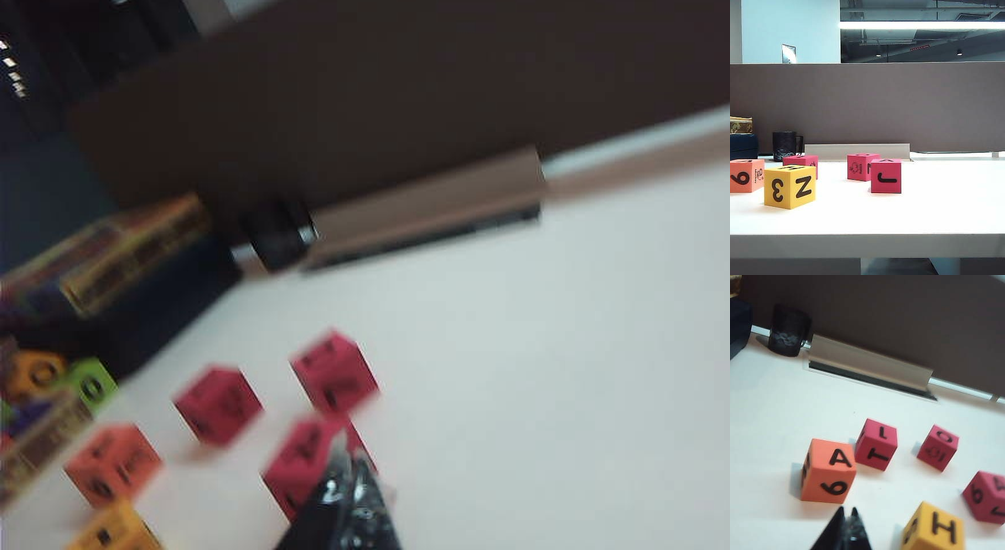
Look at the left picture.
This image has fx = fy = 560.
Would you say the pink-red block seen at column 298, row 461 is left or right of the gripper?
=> left
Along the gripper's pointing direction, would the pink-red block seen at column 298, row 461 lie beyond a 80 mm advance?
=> yes
